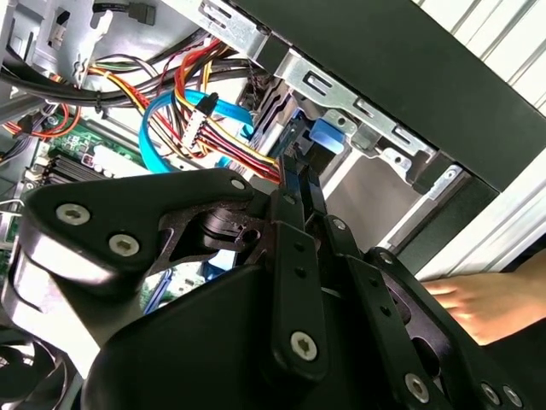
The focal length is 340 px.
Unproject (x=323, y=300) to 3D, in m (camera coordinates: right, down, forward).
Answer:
(0.014, 0.026, 0.090)

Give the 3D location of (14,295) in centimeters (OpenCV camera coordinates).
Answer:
(-5.7, 2.0, 7.4)

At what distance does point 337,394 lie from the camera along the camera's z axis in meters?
0.07

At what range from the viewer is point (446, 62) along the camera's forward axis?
5.19 inches

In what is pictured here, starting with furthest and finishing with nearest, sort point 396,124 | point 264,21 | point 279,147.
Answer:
1. point 279,147
2. point 396,124
3. point 264,21

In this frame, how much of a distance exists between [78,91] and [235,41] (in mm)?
162

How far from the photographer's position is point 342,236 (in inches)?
4.74

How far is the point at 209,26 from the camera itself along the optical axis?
12.5cm

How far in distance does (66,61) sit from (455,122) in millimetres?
242

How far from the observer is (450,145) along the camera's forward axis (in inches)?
5.84

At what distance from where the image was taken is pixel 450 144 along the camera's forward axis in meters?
0.15

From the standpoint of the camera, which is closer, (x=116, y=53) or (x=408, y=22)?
(x=408, y=22)

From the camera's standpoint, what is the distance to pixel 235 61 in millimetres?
222

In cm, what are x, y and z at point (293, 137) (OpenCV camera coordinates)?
(1.0, -3.2, 16.6)

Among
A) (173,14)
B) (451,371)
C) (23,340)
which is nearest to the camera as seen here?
(451,371)

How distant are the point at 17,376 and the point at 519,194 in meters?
0.54

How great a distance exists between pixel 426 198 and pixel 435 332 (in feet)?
0.28

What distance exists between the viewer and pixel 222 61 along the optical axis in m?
0.22

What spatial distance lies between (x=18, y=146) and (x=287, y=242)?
301 mm

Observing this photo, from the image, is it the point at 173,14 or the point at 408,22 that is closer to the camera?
the point at 408,22

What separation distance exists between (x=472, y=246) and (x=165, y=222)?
411 mm

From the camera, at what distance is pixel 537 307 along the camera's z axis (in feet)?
1.34

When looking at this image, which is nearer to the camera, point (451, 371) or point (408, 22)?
point (451, 371)
